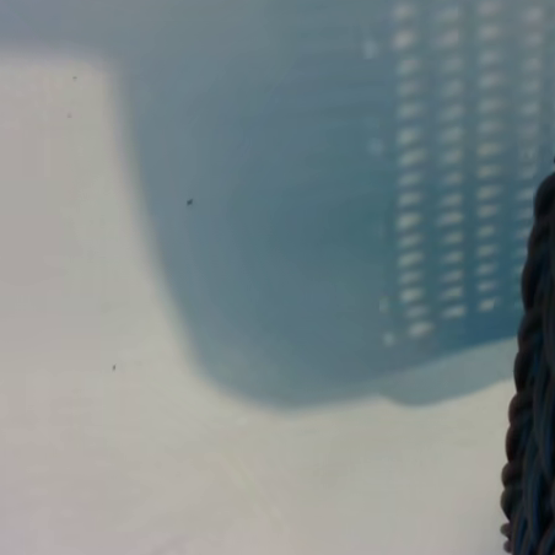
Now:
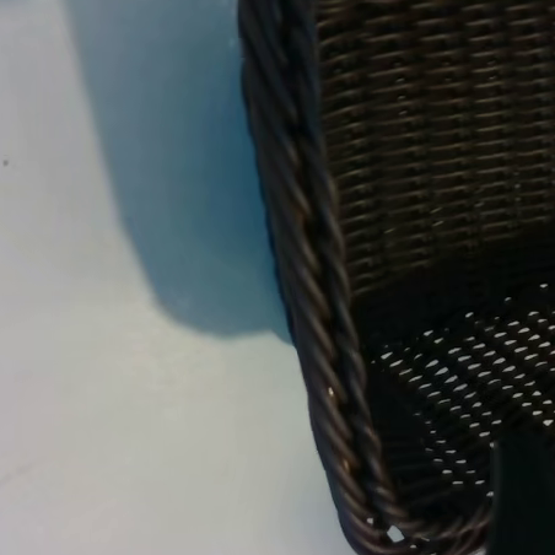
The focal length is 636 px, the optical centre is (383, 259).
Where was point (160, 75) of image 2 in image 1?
[308, 108]
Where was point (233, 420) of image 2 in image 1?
[358, 488]
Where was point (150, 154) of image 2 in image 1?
[290, 202]
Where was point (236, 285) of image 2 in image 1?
[374, 346]
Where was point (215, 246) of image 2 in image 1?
[355, 304]
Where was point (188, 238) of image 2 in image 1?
[325, 297]
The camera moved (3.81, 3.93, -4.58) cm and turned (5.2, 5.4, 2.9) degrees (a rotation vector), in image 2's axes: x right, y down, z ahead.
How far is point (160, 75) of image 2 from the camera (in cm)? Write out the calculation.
Same point in image 1: (308, 108)
Lens distortion: small
Without the rotation = (308, 108) rotated by (-5.2, -5.4, -2.9) degrees = (242, 171)
Disparity in y = 171 - 75 = 96 px
Pixels from centre = 171 - 259 = -88 px
Depth = (focal length * move down - pixels from centre * move ahead) / disparity = (636 * 3.93 - (-88) * (-4.58)) / 96 = (2499.48 - 403.04) / 96 = 2096.44 / 96 = 21.8 cm
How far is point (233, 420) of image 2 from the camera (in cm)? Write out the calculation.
Same point in image 1: (358, 488)
Lens distortion: small
Without the rotation = (358, 488) rotated by (-5.2, -5.4, -2.9) degrees = (309, 560)
Disparity in y = 560 - 420 = 140 px
Pixels from centre = 560 - 259 = 301 px
Depth = (focal length * move down - pixels from centre * move ahead) / disparity = (636 * 3.93 - 301 * (-4.58)) / 140 = (2499.48 - (-1378.58)) / 140 = 3878.06 / 140 = 27.7 cm
